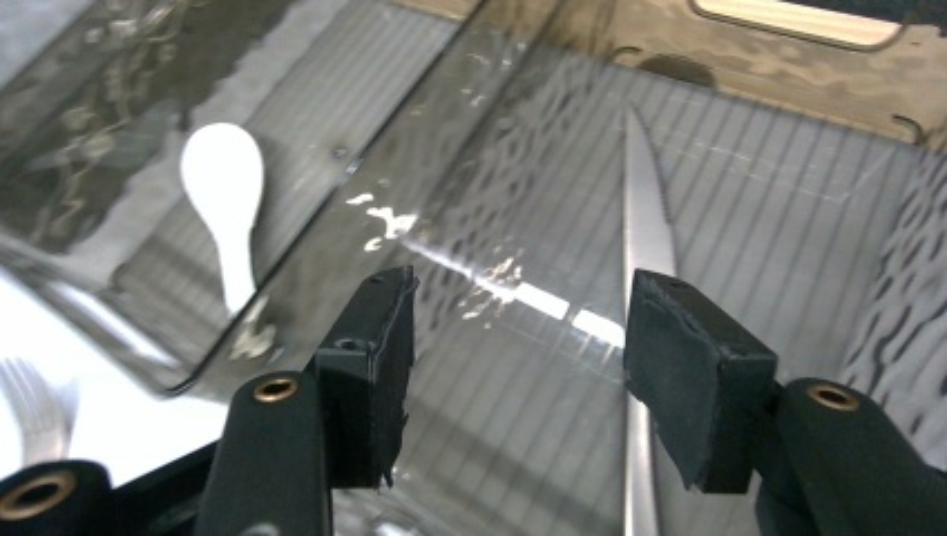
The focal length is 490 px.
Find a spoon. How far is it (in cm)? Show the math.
Pixel: (222, 161)
Endpoints: (222, 123), (222, 282)
Apparent size = 282 − 123 = 159 px
Actual size ≈ 8.7 cm
Depth = focal length × actual size ÷ apparent size = 490 × 8.7 ÷ 159 = 26.8 cm
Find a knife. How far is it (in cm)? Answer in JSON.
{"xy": [648, 240], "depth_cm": 21.7}
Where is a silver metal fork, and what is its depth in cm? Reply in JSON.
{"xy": [41, 412], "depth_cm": 24.4}
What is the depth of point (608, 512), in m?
0.181
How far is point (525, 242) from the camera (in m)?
0.230
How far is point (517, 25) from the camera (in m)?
0.224
